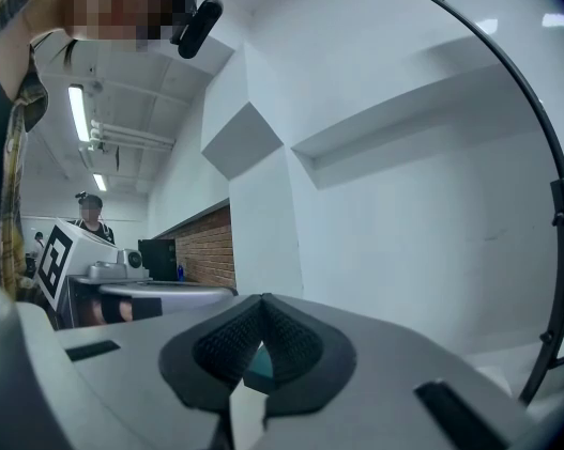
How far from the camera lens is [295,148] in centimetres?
58.1

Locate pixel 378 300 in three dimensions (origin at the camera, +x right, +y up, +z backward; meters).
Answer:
(0.345, -0.269, -0.520)

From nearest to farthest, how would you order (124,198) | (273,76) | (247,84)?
1. (247,84)
2. (273,76)
3. (124,198)

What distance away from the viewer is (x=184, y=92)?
4.827 ft

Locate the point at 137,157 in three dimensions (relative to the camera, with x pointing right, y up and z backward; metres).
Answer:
(-2.921, 1.370, -2.373)

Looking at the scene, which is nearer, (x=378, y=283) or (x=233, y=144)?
(x=378, y=283)

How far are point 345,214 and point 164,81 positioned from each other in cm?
241.0

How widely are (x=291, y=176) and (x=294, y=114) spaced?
0.853ft

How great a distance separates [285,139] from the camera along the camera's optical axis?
22.35 inches

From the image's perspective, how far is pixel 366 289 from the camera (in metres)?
0.550

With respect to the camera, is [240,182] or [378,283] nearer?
[378,283]

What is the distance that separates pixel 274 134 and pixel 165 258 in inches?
65.40

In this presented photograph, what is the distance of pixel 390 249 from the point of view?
50.6 cm

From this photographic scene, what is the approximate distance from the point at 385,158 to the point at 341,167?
0.167m

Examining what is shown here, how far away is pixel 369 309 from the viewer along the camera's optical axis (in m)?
0.535

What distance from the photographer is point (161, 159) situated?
2.597m

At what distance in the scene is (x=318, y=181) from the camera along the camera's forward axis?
2.224 feet

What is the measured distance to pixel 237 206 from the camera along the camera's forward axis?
0.739 metres

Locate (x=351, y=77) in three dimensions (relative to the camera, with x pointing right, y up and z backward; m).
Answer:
(0.248, 0.479, -0.405)

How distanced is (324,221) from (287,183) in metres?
0.230

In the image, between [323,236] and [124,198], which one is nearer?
[323,236]

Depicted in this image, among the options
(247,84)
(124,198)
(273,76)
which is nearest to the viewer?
(247,84)

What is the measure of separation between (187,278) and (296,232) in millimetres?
1834
